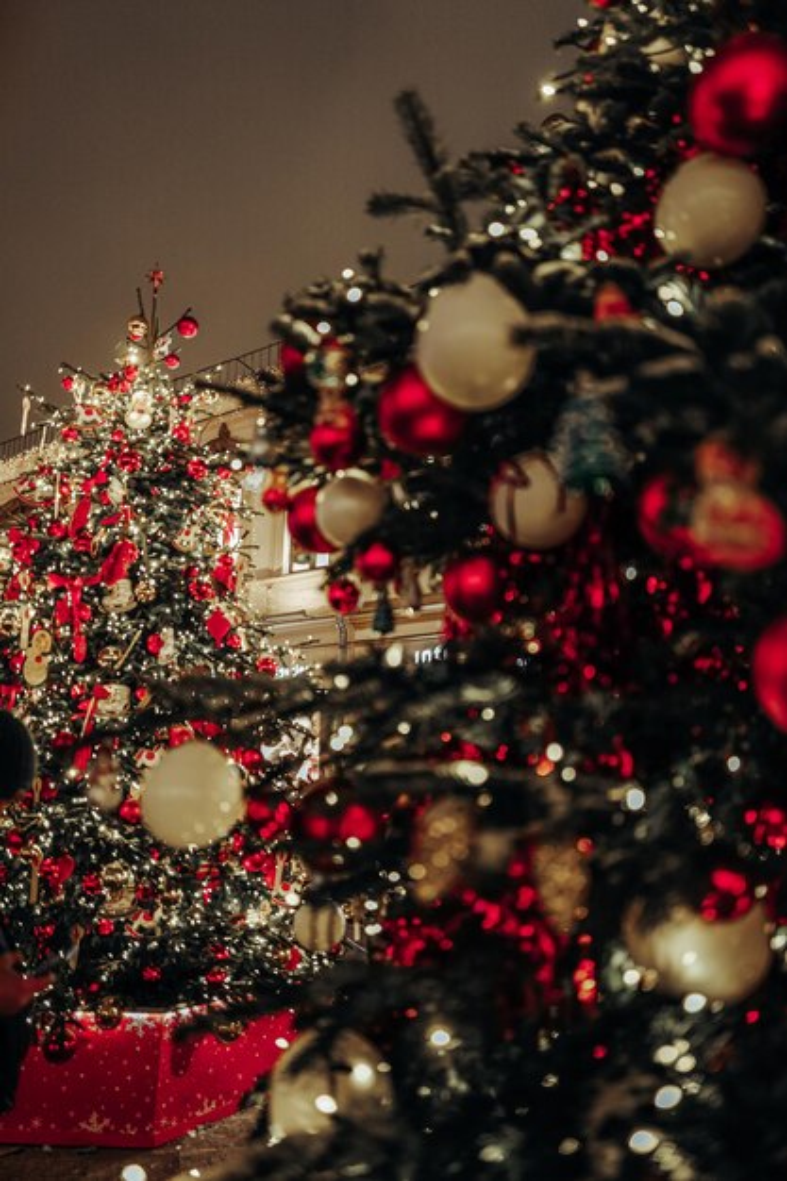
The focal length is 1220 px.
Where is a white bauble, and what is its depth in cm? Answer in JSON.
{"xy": [703, 951], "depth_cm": 117.5}
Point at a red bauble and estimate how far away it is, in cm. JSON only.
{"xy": [336, 829], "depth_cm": 151.6}
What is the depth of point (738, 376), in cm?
101.1
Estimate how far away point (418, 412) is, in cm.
126.8
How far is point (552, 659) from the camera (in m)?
1.497
